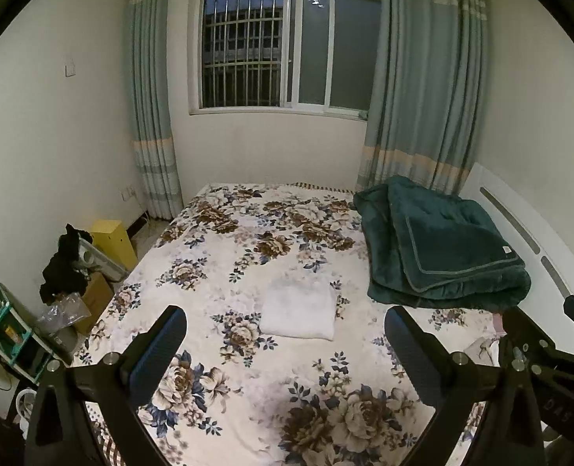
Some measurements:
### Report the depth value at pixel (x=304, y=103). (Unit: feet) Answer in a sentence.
The z-distance from the camera to pixel (x=304, y=103) is 5.2 feet.

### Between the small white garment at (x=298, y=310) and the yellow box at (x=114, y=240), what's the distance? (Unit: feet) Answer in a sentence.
A string stretched from the small white garment at (x=298, y=310) to the yellow box at (x=114, y=240) would measure 4.6 feet.

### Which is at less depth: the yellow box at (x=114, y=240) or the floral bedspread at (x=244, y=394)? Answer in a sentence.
Of the yellow box at (x=114, y=240) and the floral bedspread at (x=244, y=394), the lower depth value goes to the floral bedspread.

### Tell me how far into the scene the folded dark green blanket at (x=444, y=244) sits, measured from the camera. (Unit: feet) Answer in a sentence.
Along the camera's viewing axis, the folded dark green blanket at (x=444, y=244) is 2.5 feet out.

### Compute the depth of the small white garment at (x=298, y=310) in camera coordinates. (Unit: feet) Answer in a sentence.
The camera sees the small white garment at (x=298, y=310) at a depth of 2.6 feet.

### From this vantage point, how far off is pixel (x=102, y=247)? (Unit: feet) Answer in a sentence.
From where the picture was taken, pixel (x=102, y=247) is about 4.5 feet away.

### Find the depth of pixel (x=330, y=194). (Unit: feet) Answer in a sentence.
The image puts pixel (x=330, y=194) at a depth of 5.0 feet.

